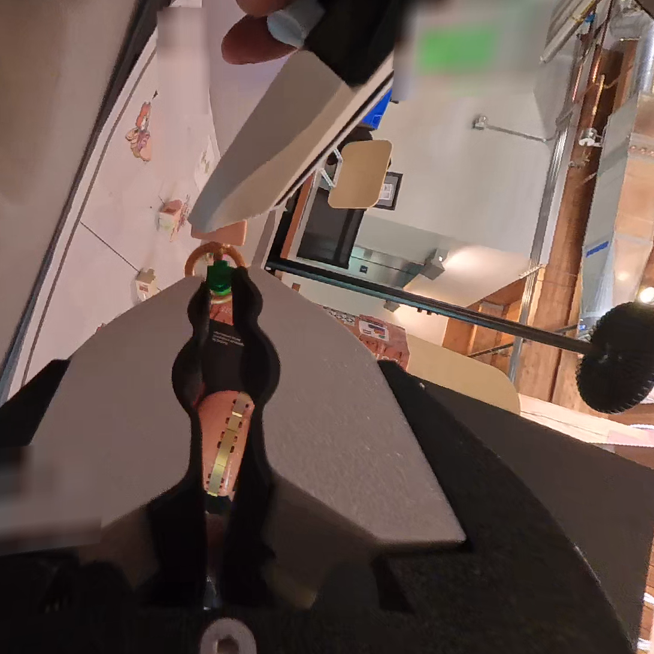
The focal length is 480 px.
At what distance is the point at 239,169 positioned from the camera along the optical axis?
0.376 feet

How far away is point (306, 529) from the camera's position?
0.07 meters

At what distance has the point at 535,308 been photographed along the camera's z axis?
540.9cm

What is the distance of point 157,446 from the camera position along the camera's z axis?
0.07 m

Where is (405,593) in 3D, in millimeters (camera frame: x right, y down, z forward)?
(8, 32, 62)

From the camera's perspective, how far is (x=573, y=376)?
14.405 feet

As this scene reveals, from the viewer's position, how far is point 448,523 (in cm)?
7.1

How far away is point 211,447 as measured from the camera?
0.33 meters

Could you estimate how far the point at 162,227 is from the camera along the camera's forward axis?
22.8 centimetres

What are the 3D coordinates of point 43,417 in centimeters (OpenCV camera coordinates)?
(-4.8, 1.5, 7.3)

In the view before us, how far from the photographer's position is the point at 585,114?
16.646 feet

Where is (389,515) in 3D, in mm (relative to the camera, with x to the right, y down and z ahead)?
(7, 26, 70)
